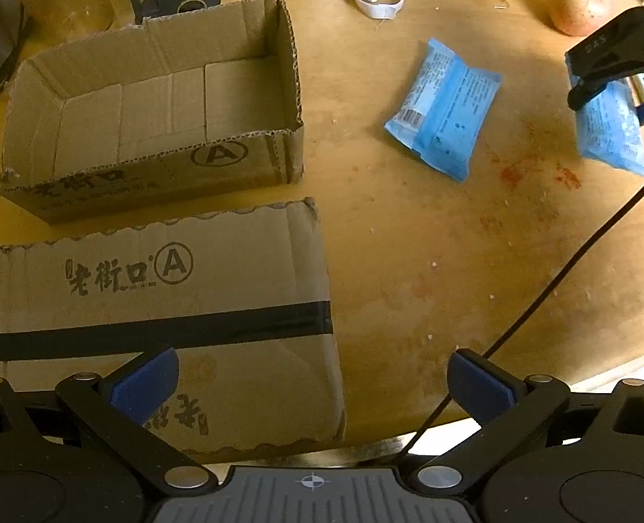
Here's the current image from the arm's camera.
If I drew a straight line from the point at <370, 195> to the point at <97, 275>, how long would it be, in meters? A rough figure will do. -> 0.21
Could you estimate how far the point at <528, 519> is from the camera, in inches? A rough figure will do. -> 2
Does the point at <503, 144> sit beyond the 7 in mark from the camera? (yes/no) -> Yes
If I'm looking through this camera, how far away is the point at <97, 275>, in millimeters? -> 222
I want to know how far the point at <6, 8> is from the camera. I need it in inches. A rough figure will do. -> 11
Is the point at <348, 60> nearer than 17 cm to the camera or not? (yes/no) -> No
